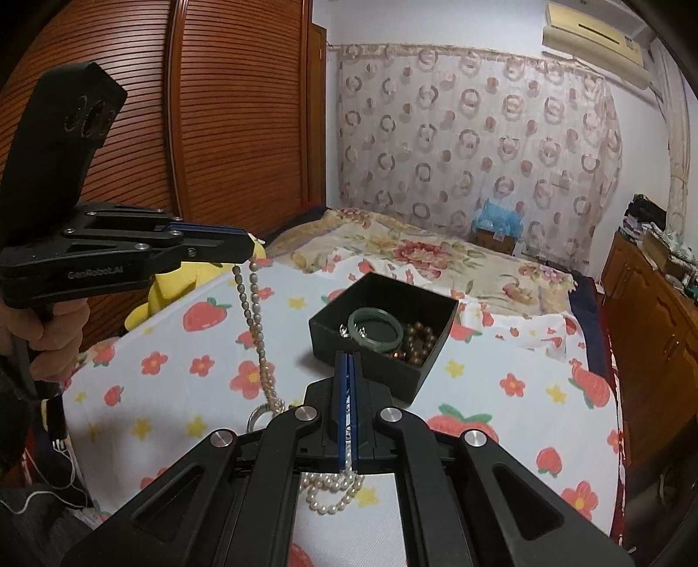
> How far is pixel (390, 306) from where the picture was taken?
[A] 36.1 centimetres
[B] 56.2 centimetres
[C] 23.2 centimetres
[D] 14.9 centimetres
A
> From the viewpoint of this shot, is the black open box near (331, 333) under 40 centimetres away?
[A] Yes
[B] No
A
> Pixel (363, 439) and the wooden wardrobe near (196, 109): which one is nearer to the camera?
[A] the wooden wardrobe near (196, 109)
[B] pixel (363, 439)
B
> What's the distance to pixel (525, 98) from the camera position?
[A] 228.3 centimetres
[B] 60.7 centimetres
[C] 117.7 centimetres
C
> I'd like to know the distance between pixel (390, 306) and the black open box near (331, 333).
[A] 20.3 centimetres
[B] 7.2 centimetres
[C] 4.3 centimetres
[D] 12.1 centimetres
D
> Depth check: is pixel (248, 121) in front of pixel (498, 333) from the camera's point of view?
[A] Yes
[B] No
B
